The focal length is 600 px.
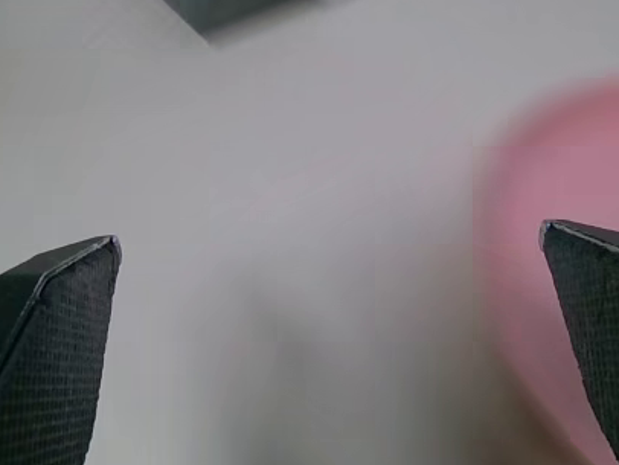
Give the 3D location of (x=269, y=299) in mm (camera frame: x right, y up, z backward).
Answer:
(-13, -21, -187)

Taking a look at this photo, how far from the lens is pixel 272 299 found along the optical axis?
187 millimetres

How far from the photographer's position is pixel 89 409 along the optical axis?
0.084 meters

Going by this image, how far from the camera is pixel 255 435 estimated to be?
0.162 metres

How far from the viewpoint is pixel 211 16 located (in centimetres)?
27.4

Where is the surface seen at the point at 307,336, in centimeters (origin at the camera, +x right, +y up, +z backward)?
(-0.1, -3.1, -18.2)

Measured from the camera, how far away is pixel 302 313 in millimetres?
186

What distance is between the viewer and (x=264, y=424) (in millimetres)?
164

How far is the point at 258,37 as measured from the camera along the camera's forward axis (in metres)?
0.282

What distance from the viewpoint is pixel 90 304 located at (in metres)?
0.086

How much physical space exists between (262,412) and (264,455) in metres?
0.011

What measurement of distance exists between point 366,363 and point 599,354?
96 millimetres

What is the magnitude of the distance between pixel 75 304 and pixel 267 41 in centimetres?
22.4

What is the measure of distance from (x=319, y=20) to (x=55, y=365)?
25.8 centimetres

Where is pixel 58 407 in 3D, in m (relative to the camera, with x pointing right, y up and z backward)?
(-0.031, -0.022, -0.073)

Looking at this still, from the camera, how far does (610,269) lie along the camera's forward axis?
0.086 m
